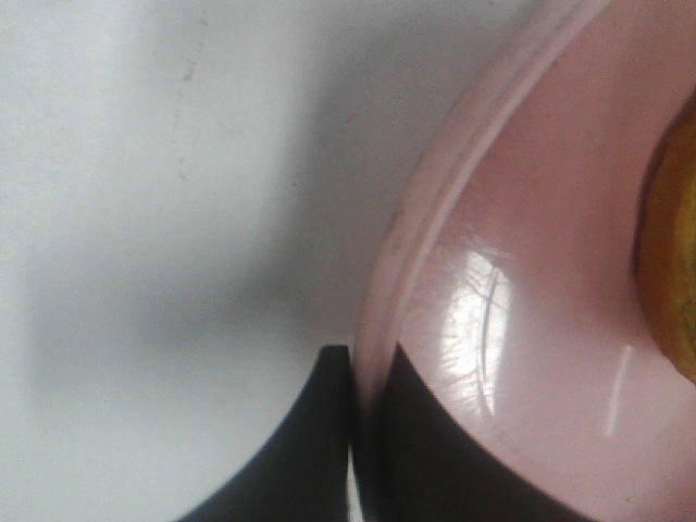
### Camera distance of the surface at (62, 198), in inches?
4.7 in from the camera.

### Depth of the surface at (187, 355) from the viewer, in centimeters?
Looks like 13.9 cm.

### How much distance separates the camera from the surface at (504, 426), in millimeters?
140 mm, roughly.

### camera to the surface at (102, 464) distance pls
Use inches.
5.6 in, roughly.

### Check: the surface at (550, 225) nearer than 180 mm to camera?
yep

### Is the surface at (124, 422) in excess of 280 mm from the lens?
nope

